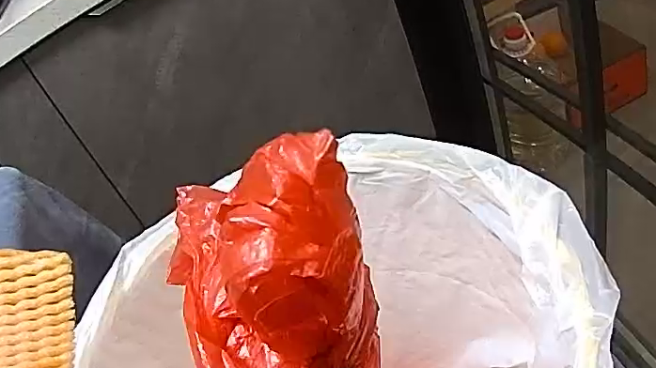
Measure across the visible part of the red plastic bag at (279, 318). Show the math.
Real size ≈ 4.0 cm
Edge pixels: (190, 340), (374, 296)
Size in the image = √((374 − 190)² + (340 − 296)²) = 189 px
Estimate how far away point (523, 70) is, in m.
0.70
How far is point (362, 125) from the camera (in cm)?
93.2
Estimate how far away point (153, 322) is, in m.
0.33
